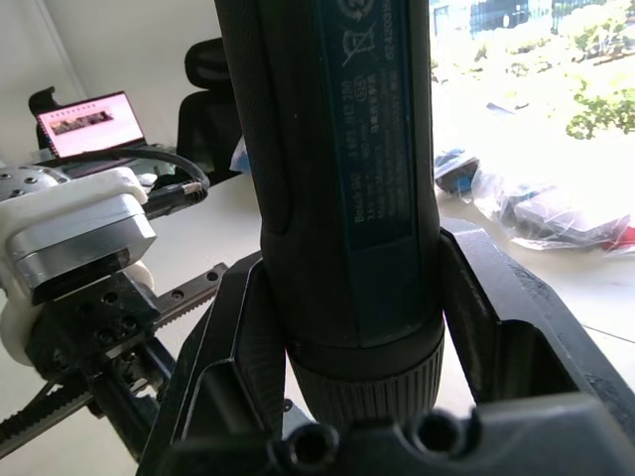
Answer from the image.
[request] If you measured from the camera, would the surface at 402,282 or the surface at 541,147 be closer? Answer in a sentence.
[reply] Weighing the surface at 402,282 against the surface at 541,147 for camera distance, the nearer is the surface at 402,282.
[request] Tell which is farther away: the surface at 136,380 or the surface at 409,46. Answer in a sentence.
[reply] Of the surface at 136,380 and the surface at 409,46, the more remote from the camera is the surface at 136,380.
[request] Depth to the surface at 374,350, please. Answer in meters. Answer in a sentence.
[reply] The surface at 374,350 lies at roughly 0.08 metres from the camera.
